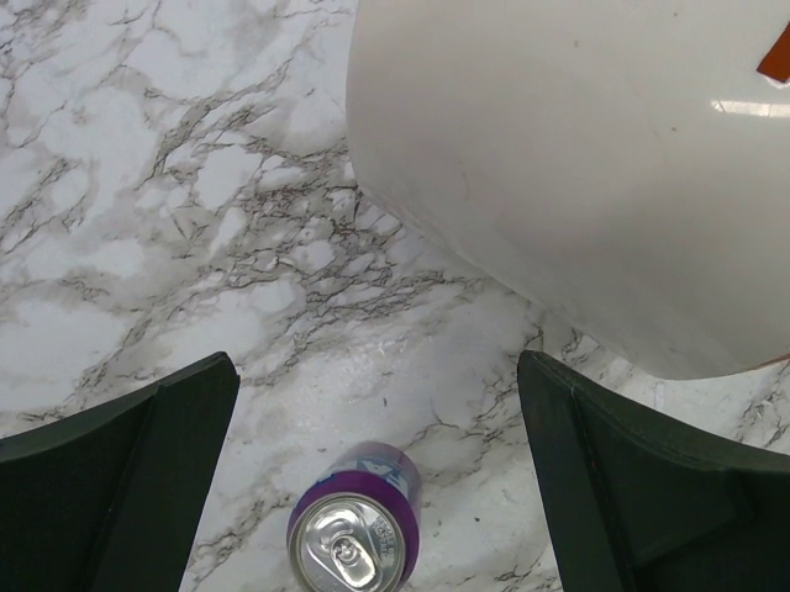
- If I'm looking through this camera, how far away is the purple can?
- 22.2 cm
- My fingers vs the purple can: how far apart, left to right?
- left: 1.4 cm
